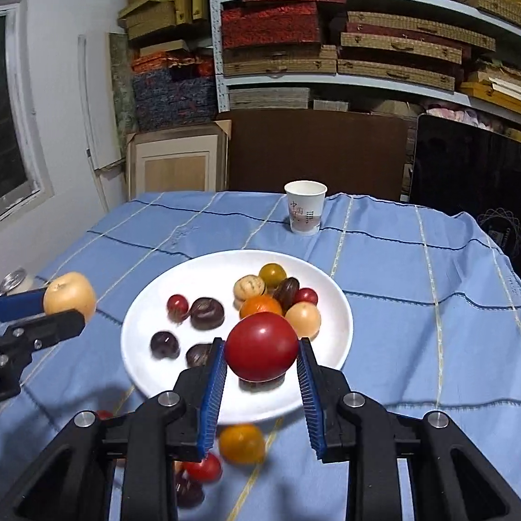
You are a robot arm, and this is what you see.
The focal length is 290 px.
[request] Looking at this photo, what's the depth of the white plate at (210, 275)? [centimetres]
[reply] roughly 39.2 centimetres
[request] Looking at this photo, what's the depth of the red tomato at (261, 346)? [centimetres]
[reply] roughly 11.0 centimetres
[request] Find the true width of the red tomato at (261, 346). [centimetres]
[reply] roughly 3.1 centimetres
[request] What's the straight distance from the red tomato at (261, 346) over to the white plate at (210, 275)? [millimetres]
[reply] roughly 293 millimetres
